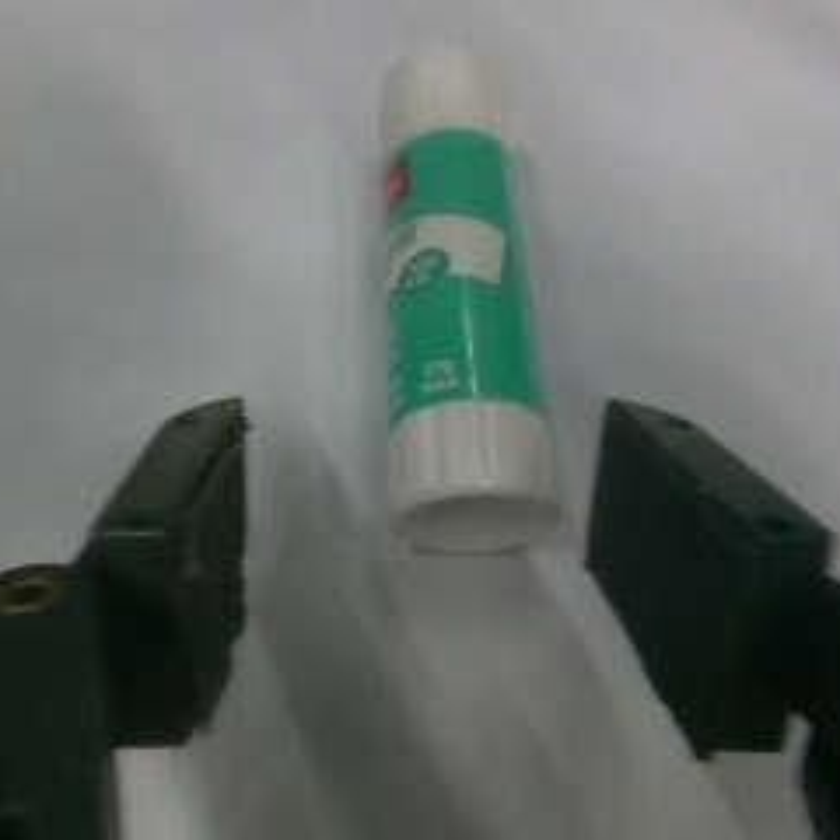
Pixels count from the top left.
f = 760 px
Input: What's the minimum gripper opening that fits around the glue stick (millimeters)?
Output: 22mm.
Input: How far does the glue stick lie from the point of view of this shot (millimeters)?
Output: 105mm.
